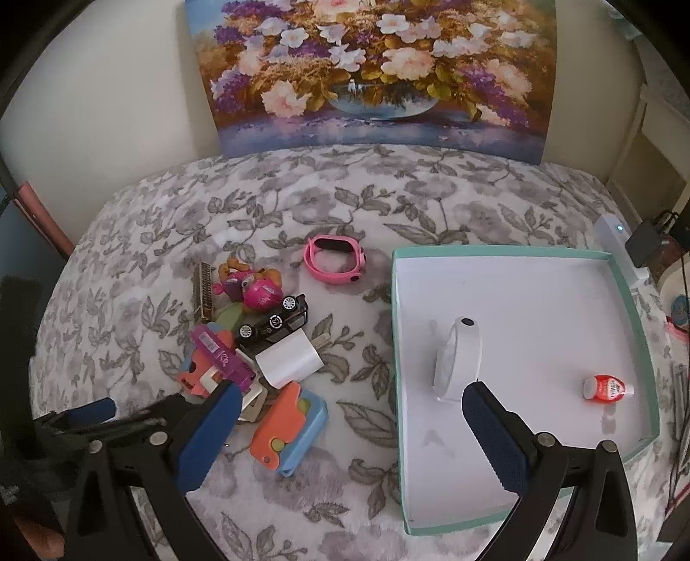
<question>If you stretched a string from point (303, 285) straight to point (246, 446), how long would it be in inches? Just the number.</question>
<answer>6.3</answer>
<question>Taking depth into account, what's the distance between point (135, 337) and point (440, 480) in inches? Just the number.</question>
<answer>14.3</answer>
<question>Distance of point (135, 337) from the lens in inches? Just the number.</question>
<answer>10.0</answer>
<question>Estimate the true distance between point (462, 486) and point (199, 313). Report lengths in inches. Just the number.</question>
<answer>11.2</answer>
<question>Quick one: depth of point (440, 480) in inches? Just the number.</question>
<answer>6.3</answer>
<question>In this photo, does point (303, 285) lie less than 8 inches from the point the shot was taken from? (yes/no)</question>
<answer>no</answer>
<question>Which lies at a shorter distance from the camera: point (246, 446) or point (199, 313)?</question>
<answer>point (246, 446)</answer>
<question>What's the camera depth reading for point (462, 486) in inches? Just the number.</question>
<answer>6.1</answer>
